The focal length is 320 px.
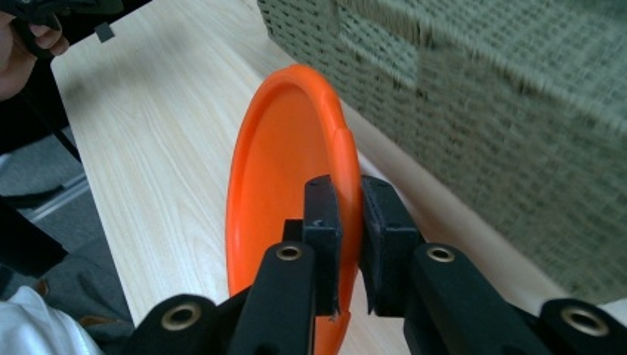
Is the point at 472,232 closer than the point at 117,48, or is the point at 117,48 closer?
the point at 472,232

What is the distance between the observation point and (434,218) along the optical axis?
0.23m

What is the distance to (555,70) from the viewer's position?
0.898ft

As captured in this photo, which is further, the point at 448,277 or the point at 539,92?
the point at 539,92

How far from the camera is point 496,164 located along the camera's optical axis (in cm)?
18.3

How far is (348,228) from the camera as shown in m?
0.09

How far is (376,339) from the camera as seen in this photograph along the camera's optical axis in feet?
0.67

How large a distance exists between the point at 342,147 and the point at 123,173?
0.30m

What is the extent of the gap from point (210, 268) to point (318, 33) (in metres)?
0.21

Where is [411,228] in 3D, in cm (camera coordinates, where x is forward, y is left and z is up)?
(7.5, -2.3, -1.2)

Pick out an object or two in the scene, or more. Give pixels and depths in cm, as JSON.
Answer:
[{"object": "plate", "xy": [286, 169], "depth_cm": 19.6}]

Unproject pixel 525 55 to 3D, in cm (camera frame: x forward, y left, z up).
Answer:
(28.9, -19.4, 11.2)

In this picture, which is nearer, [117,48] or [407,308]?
[407,308]

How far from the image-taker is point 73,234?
1.18 m

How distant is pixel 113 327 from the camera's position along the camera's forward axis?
343 millimetres

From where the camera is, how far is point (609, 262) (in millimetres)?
156

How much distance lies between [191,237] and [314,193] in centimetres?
21.1

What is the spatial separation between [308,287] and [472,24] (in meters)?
0.35
